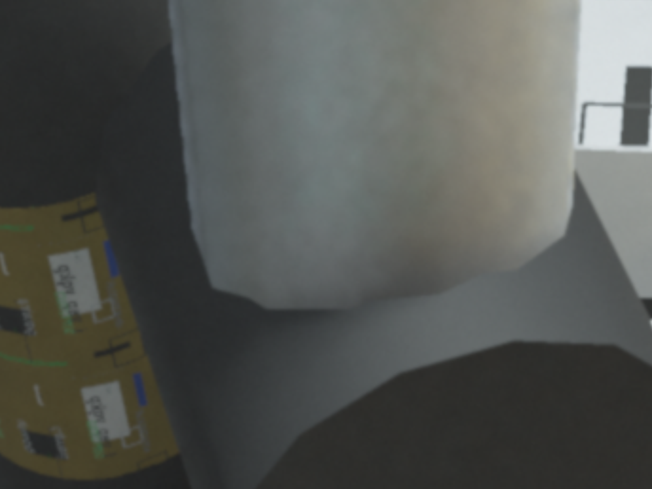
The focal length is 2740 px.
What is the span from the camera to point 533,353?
0.55 m

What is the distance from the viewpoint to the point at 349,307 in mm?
555

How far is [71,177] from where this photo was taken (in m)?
0.66

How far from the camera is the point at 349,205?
20.98 inches

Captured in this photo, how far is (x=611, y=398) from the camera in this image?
0.57 metres

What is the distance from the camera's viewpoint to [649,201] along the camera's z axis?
781mm
